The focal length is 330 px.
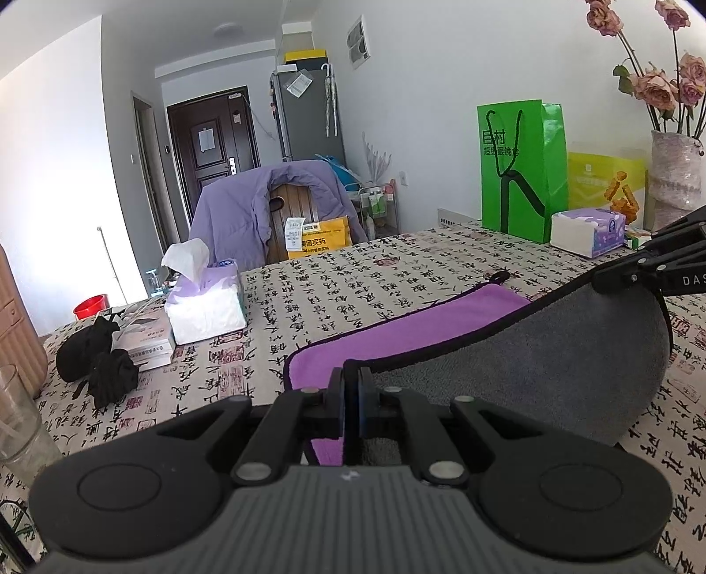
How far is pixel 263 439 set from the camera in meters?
0.068

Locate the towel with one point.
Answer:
[551,353]

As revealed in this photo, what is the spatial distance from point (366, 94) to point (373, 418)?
2488 millimetres

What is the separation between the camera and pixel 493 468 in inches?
2.18

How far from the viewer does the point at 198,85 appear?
11.829 feet

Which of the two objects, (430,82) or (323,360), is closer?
(323,360)

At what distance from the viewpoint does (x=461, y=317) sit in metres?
0.355

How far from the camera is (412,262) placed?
1.810 feet

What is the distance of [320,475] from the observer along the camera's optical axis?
0.057 m

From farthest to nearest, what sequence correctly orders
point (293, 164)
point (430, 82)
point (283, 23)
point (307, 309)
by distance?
point (283, 23), point (430, 82), point (293, 164), point (307, 309)

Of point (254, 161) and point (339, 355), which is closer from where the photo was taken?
point (339, 355)

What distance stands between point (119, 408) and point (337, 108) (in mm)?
3117

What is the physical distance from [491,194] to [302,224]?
0.474 metres

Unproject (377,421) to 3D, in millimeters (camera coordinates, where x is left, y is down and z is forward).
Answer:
(-8, 37, 91)

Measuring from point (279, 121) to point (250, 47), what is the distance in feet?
6.460

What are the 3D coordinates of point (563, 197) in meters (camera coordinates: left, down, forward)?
(-0.420, -0.193, 0.534)

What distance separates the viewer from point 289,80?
2.543 m

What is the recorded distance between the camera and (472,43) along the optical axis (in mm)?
930
